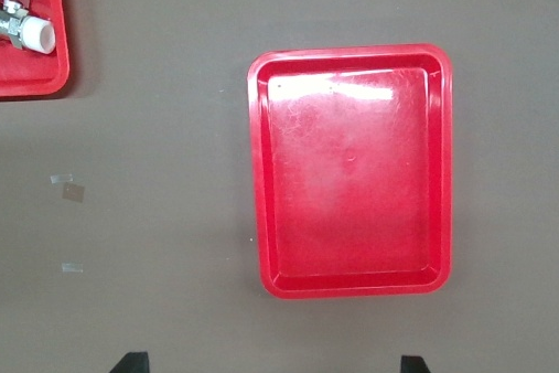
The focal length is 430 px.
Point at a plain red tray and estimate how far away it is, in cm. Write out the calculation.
Pixel: (348, 184)
Edge pixels: (348, 48), (359, 296)
Size in the image = √((359 − 348)² + (296 − 48)²) = 248 px
Real size ≈ 33.1 cm
Distance from the camera = focal length × real size ÷ size in the image = 430 × 33.1 ÷ 248 = 57.4 cm
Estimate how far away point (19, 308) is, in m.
0.639
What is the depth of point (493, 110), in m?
0.583
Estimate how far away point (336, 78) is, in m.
0.576
